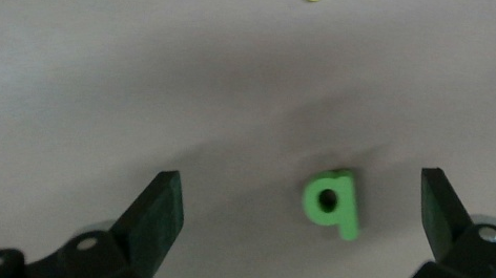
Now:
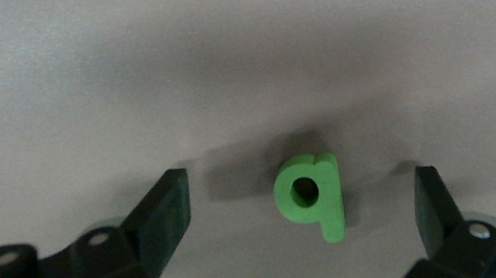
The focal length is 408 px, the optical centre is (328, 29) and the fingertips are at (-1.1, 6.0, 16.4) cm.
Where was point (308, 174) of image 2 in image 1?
[330, 186]
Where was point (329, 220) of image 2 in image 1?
[346, 222]
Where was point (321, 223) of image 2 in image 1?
[339, 225]
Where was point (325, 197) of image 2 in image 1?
[343, 204]
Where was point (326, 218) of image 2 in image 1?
[343, 220]
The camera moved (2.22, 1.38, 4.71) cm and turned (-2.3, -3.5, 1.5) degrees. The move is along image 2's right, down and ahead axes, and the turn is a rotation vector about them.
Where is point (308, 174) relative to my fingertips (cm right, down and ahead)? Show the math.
Same point in image 1: (330, 186)
Lens distortion: small
Corrected for the turn = (330, 186) rotated by (2.3, 3.5, -1.5) degrees = (359, 167)
Disparity in x = 359 - 308 = 51 px
Pixels from centre = 359 - 328 = 31 px
Depth = (focal length * move right - pixels from centre * move ahead) / disparity = (408 * 2.22 - 31 * 4.71) / 51 = (905.76 - 146.01) / 51 = 759.75 / 51 = 14.9 cm
Right of the camera = (x - centre x) * depth / focal length = (308 - 328) * 14.9 / 408 = -0.7 cm
Down from the camera = (y - centre y) * depth / focal length = (174 - 29) * 14.9 / 408 = 5.3 cm
Offset = (right, down, depth) - fingertips = (-0.7, 5.3, 14.9) - (-1.1, 6.0, 16.4) = (0.4, -0.7, -1.5) cm
Is that point where the fingertips would close? yes
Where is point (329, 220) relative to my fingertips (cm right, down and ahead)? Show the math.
Same point in image 1: (346, 222)
Lens distortion: small
Corrected for the turn = (346, 222) rotated by (2.3, 3.5, -1.5) degrees = (375, 202)
Disparity in x = 375 - 329 = 46 px
Pixels from centre = 375 - 328 = 47 px
Depth = (focal length * move right - pixels from centre * move ahead) / disparity = (408 * 2.22 - 47 * 4.71) / 46 = (905.76 - 221.37) / 46 = 684.39 / 46 = 14.9 cm
Right of the camera = (x - centre x) * depth / focal length = (329 - 328) * 14.9 / 408 = 0.0 cm
Down from the camera = (y - centre y) * depth / focal length = (220 - 29) * 14.9 / 408 = 7.0 cm
Offset = (right, down, depth) - fingertips = (0.0, 7.0, 14.9) - (-1.1, 6.0, 16.4) = (1.1, 1.0, -1.5) cm
Is that point where the fingertips would close? yes
